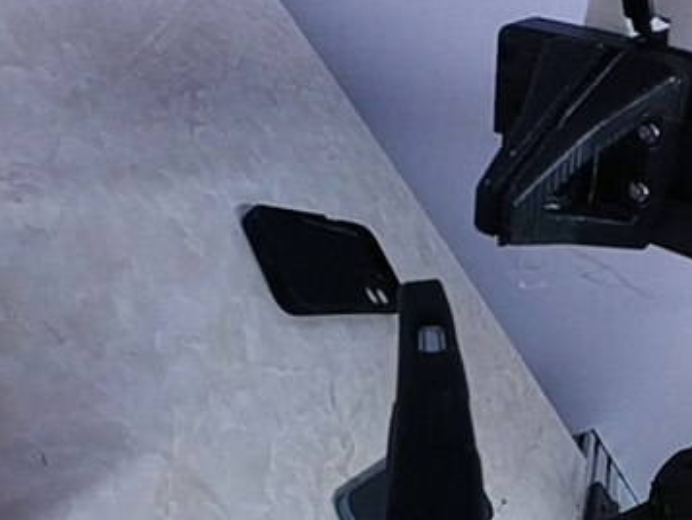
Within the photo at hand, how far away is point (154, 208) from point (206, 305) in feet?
0.20

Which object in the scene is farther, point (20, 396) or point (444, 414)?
point (20, 396)

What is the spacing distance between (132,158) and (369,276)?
0.21 m

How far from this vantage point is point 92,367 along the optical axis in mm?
267

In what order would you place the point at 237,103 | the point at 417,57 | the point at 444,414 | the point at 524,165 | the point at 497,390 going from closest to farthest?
the point at 444,414 < the point at 524,165 < the point at 237,103 < the point at 497,390 < the point at 417,57

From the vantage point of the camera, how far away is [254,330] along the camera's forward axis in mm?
371

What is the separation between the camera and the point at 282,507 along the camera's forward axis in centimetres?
30.7

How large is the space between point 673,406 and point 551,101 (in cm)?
66.0

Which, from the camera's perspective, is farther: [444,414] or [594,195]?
[594,195]

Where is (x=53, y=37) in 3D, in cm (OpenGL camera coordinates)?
(-17.3, 13.2, -36.6)

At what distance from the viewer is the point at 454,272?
69.3cm

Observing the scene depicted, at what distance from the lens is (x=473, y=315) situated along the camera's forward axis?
66.2 cm

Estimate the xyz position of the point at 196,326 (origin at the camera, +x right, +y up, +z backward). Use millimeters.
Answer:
(-74, -32, -335)

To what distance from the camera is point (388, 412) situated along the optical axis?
0.43 meters

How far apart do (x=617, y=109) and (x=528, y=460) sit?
449mm

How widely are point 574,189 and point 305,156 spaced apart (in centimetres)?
36.7

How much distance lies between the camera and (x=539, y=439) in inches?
24.48

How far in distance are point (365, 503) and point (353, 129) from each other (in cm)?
43.5

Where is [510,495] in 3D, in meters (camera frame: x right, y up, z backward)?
(0.128, -0.184, -0.503)

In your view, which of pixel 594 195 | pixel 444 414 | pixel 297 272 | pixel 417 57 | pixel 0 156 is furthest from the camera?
pixel 417 57

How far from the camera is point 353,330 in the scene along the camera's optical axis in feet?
1.50

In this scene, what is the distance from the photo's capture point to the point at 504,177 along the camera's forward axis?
0.590 ft

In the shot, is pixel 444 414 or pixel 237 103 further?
pixel 237 103
